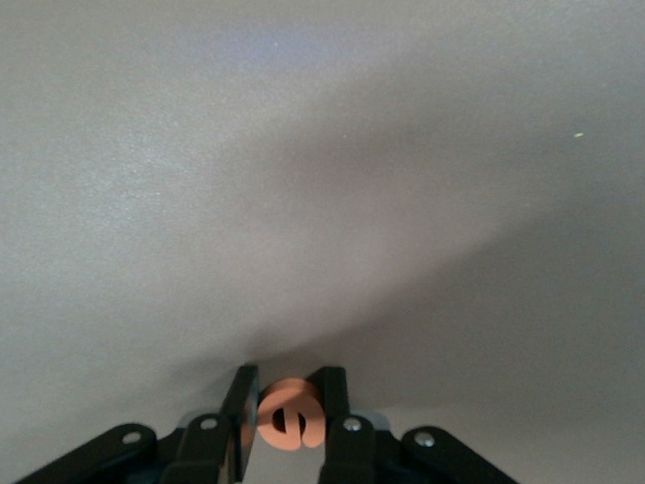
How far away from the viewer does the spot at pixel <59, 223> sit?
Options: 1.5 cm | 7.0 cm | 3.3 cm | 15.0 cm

15.0 cm

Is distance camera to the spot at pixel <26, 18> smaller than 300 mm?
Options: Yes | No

Yes

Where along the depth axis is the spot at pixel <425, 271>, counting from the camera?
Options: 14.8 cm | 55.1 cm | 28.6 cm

14.8 cm

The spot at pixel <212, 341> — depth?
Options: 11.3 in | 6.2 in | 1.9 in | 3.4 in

6.2 in

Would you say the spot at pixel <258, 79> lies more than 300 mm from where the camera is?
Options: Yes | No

No

